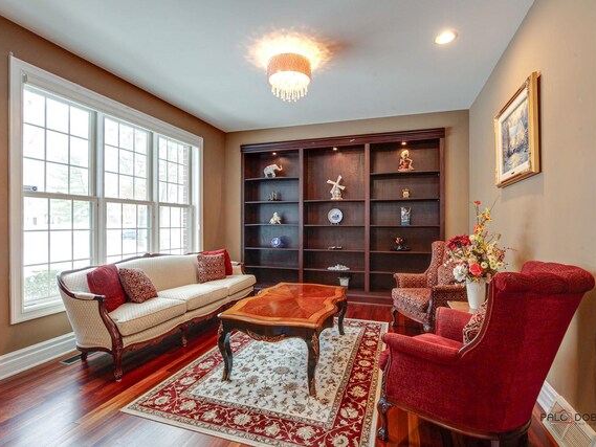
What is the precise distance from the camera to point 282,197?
5.45 m

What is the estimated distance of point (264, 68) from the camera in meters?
3.23

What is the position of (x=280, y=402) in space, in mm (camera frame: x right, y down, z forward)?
(-122, 1248, 2078)

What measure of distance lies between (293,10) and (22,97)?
8.07ft

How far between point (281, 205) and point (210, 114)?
1910mm

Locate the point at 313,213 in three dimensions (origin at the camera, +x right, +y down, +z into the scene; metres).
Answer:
(0.28, -0.19, 5.26)

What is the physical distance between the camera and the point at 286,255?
548cm

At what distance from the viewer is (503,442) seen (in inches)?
55.5

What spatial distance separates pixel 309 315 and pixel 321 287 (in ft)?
3.55

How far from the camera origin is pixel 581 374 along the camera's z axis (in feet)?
5.41

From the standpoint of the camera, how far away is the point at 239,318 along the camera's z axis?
233 centimetres

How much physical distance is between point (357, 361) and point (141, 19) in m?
3.45

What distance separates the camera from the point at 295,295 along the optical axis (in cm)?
305

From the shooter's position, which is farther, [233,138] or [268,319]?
[233,138]

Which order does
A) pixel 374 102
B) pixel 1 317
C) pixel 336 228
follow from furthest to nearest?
1. pixel 336 228
2. pixel 374 102
3. pixel 1 317

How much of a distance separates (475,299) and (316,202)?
3272 millimetres

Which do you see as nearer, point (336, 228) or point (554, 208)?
point (554, 208)

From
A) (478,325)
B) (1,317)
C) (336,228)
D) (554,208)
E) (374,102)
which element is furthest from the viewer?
(336,228)

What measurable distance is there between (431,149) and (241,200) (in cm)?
331

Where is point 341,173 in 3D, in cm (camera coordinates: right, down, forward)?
(76, -86, 509)

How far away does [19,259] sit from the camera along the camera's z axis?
2.65 meters

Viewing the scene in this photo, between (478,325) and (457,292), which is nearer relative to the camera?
(478,325)

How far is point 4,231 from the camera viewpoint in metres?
2.57
